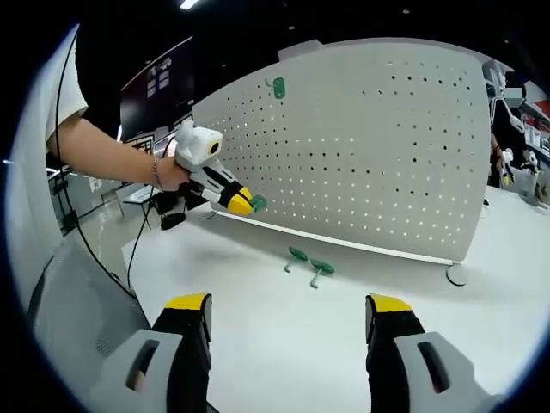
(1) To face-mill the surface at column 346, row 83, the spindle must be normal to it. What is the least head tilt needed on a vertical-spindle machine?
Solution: Around 90°
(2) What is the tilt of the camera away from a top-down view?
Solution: Around 68°
